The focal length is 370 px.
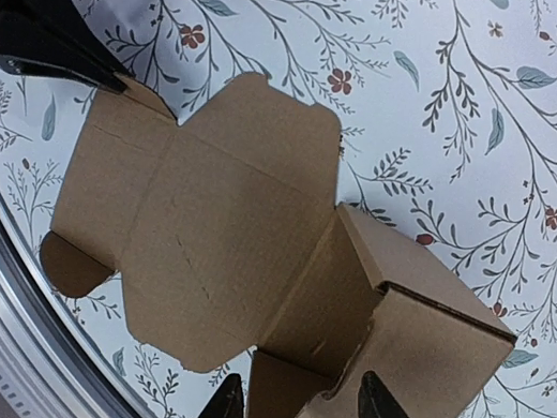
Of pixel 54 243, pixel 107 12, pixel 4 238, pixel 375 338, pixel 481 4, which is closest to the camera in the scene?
pixel 375 338

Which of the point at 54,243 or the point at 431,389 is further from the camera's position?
the point at 54,243

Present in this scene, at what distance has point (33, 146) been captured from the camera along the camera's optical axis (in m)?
0.212

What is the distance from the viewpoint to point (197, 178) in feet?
0.674

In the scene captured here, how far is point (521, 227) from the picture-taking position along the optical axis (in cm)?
19.4

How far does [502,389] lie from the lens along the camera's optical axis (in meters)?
0.219

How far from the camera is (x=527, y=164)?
0.610 ft

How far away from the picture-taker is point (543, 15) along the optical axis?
6.49 inches

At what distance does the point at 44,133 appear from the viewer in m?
0.209

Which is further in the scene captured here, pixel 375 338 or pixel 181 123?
pixel 181 123

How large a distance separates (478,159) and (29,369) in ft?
1.265

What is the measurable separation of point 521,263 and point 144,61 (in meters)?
0.266

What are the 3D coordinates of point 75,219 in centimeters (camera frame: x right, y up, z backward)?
(-13.5, -0.7, -21.8)

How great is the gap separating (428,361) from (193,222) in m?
0.151

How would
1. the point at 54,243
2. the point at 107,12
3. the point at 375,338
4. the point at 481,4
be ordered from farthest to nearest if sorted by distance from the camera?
the point at 54,243
the point at 107,12
the point at 481,4
the point at 375,338

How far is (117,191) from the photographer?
21.1 cm

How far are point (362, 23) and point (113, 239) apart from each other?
198 millimetres

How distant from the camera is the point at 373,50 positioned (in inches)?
7.19

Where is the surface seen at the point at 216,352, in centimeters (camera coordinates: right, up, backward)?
(-4.1, -9.5, -22.8)

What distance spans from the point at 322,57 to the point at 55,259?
0.200 metres

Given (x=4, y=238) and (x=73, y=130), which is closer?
(x=73, y=130)

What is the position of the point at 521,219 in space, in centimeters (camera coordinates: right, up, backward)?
(15.1, -0.7, -19.3)

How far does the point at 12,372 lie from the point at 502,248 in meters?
0.415
